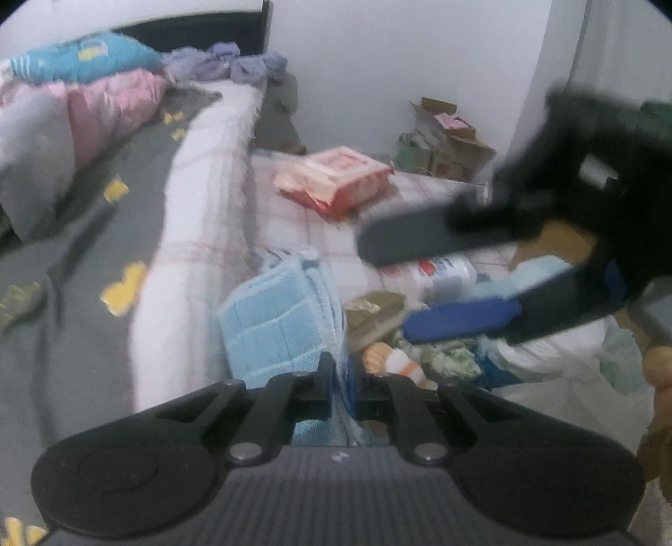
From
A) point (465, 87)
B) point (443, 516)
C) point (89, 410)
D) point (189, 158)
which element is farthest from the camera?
point (465, 87)

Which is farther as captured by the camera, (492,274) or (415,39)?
(415,39)

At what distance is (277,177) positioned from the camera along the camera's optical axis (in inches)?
17.19

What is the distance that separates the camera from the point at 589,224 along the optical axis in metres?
0.067

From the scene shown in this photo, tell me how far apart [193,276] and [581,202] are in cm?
24.0

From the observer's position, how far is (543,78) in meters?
1.120

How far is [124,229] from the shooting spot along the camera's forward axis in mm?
275

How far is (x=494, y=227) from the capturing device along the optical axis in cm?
7.2

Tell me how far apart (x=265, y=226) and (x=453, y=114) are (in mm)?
1934

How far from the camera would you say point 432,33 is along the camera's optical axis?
136.1cm

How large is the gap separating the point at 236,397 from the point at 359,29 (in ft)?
6.364

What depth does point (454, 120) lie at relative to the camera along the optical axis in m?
1.610

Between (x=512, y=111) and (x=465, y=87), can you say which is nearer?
(x=512, y=111)

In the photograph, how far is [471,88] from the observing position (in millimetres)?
1568

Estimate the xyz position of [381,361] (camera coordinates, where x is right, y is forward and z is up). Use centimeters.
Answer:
(3.0, 22.6, -5.6)

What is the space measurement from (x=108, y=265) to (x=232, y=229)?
13.0 cm

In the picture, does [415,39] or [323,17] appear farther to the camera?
[415,39]

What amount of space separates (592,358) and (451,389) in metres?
0.188

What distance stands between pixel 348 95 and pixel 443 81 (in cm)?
62.8

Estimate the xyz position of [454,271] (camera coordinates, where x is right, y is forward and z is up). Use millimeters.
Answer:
(115, 305, 15)

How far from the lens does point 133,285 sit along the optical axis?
20.7 cm

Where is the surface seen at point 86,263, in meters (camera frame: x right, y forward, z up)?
(-0.251, 0.232, 0.022)

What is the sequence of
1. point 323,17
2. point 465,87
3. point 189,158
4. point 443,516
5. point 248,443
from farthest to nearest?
point 465,87, point 323,17, point 189,158, point 248,443, point 443,516
